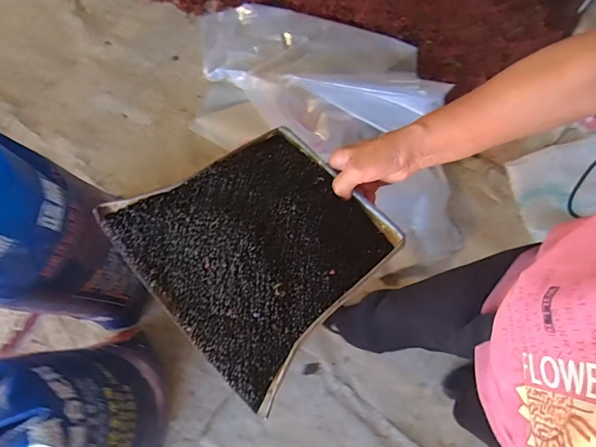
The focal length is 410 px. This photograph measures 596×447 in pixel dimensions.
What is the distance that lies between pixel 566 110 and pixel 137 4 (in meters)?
1.653

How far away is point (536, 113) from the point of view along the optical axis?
0.398 metres

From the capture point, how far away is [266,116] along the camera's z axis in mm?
1320

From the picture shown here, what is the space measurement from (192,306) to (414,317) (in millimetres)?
438

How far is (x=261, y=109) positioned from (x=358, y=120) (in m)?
0.319

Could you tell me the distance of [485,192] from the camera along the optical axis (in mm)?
1313

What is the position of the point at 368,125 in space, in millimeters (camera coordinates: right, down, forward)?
(226, -317, 1321)

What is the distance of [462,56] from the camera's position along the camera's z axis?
135.1 cm

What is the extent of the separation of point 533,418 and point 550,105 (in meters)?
0.280

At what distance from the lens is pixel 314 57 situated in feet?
4.726

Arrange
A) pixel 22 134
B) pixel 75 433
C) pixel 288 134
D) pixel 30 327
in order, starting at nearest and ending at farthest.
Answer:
pixel 288 134 → pixel 75 433 → pixel 30 327 → pixel 22 134

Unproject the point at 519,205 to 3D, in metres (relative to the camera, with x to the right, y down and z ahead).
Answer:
(0.713, -0.057, 1.316)

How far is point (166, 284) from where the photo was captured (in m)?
0.426

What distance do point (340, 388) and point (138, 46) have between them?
4.603 feet

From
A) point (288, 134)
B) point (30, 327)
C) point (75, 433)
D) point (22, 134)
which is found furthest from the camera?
point (22, 134)

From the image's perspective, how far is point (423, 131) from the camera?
0.421m

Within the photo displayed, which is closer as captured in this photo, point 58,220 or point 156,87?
point 58,220

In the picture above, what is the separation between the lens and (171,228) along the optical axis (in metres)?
0.438

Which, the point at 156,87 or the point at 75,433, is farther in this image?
the point at 156,87

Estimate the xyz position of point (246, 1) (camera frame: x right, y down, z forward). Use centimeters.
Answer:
(-19.4, -83.4, 153.6)

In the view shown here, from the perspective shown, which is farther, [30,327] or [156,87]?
[156,87]

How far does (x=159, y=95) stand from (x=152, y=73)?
3.90 inches

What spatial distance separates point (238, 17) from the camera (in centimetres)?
154.7
